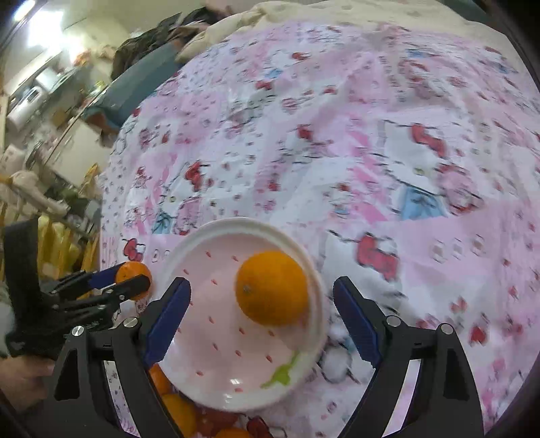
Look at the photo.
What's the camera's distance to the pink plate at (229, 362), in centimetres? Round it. ~18 centimetres
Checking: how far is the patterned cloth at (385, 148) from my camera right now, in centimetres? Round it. ~20 centimetres
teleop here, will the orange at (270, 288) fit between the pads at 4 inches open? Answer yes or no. yes
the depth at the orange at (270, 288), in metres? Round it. ~0.15 metres
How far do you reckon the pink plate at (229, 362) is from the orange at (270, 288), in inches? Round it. ~4 inches
